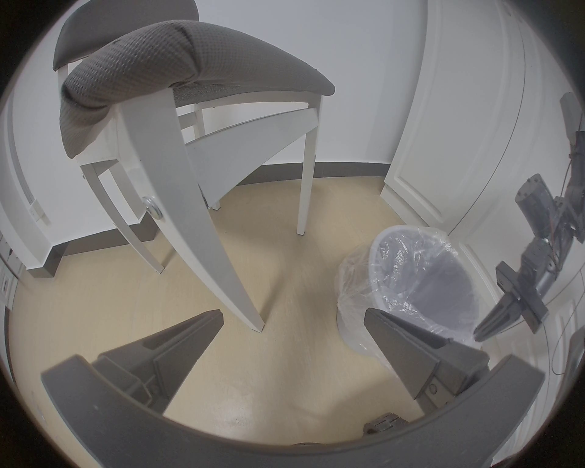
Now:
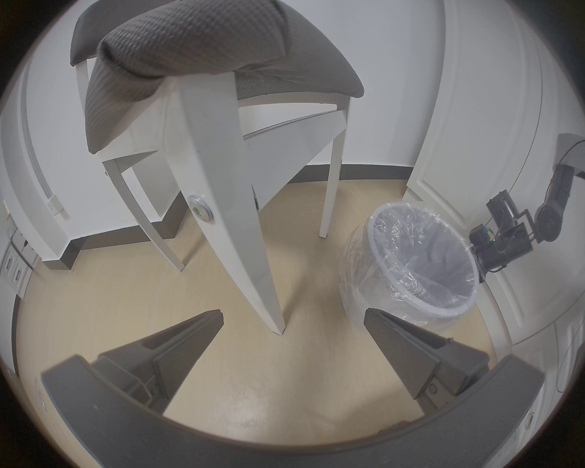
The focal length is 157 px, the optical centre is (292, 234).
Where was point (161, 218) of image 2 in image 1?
[139, 221]
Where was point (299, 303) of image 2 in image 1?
[277, 300]
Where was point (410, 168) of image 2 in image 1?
[388, 165]
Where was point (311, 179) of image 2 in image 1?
[288, 178]
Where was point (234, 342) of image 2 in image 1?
[215, 342]
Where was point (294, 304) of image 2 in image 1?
[272, 301]
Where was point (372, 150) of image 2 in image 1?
[350, 148]
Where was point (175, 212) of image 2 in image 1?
hidden
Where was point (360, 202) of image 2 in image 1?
[338, 199]
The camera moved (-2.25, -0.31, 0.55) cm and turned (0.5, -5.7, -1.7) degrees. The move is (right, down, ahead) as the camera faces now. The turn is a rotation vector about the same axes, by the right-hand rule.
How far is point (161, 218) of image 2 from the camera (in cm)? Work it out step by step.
In image 1: (139, 221)
Lens distortion: too large to triangulate
Depth by eye ≈ 46.6 cm
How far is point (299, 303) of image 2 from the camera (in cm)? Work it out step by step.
In image 1: (277, 300)
Lens distortion: small
With the camera's turn undone = (277, 300) rotated by (-0.5, 5.7, 1.7) degrees = (291, 301)
Disparity in x = 291 - 299 = -8 px, too small to triangulate
Depth by eye ≈ 38.5 cm
